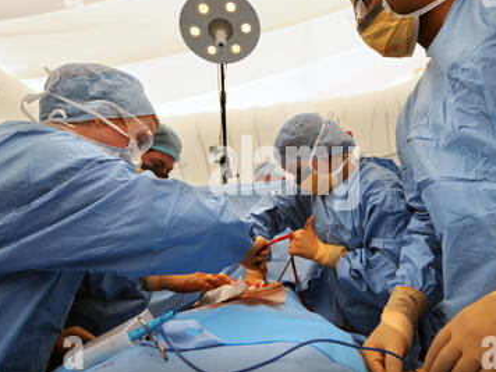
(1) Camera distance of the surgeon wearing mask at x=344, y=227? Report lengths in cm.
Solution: That's 112 centimeters.
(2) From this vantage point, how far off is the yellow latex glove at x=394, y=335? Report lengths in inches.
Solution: Maybe 28 inches.
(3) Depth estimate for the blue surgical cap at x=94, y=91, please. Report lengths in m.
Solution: Close to 0.88 meters.
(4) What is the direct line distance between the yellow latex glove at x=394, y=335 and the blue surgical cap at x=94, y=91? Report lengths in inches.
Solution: It's about 34 inches.
